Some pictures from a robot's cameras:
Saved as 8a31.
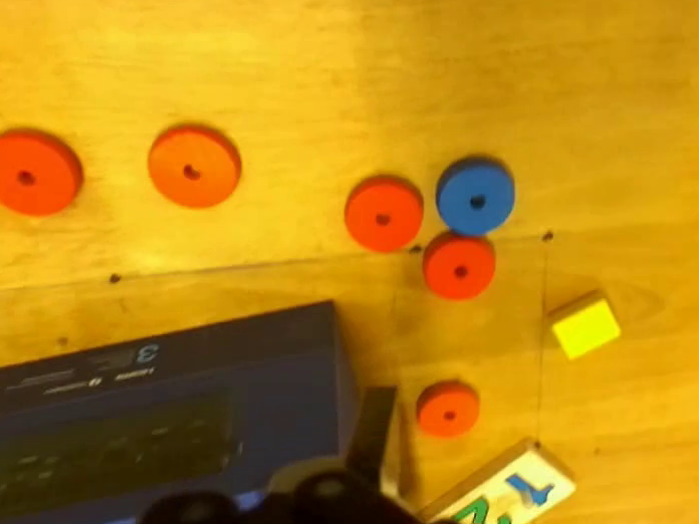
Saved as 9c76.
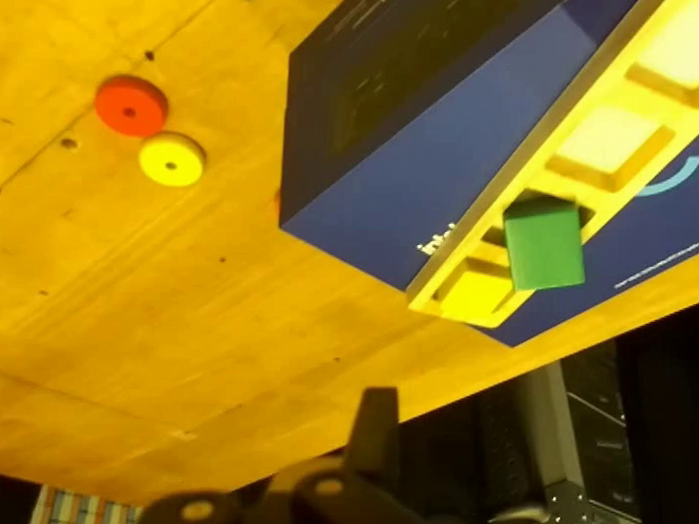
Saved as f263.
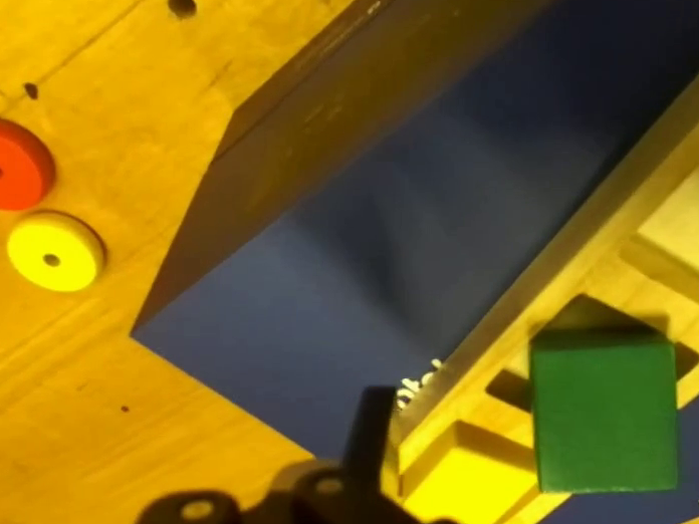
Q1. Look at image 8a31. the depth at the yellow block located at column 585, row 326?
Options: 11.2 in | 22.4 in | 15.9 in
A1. 15.9 in

